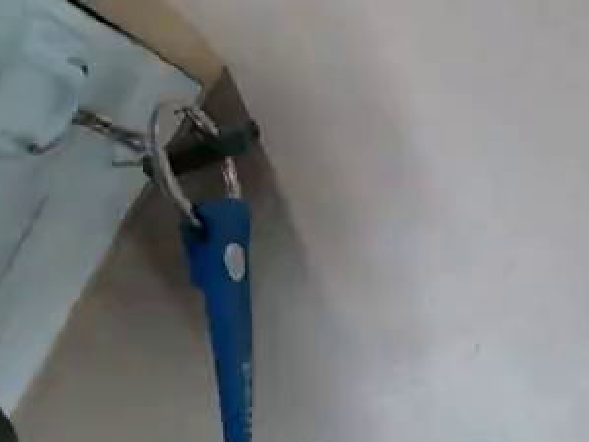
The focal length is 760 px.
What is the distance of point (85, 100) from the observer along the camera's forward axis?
15.9 cm

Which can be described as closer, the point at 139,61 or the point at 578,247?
the point at 139,61

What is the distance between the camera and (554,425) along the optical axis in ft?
0.97

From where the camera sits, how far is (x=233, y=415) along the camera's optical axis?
0.13 metres

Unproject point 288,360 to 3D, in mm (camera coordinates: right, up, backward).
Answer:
(-2, -56, -299)

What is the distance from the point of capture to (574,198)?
290 millimetres

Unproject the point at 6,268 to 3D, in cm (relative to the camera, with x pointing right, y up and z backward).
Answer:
(-6.9, -1.2, -18.1)

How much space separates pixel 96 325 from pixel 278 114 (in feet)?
0.36

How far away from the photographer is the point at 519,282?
293 mm

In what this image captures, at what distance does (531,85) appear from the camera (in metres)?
0.29

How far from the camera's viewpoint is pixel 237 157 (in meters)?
0.29

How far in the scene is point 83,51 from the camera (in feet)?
0.47

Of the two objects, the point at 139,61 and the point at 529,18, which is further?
the point at 529,18

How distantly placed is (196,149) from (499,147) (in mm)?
115

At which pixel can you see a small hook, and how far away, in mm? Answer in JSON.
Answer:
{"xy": [102, 128], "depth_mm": 164}

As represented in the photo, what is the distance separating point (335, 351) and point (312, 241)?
0.04 m

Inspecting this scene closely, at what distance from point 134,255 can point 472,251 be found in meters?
0.13

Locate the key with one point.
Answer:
(229, 319)
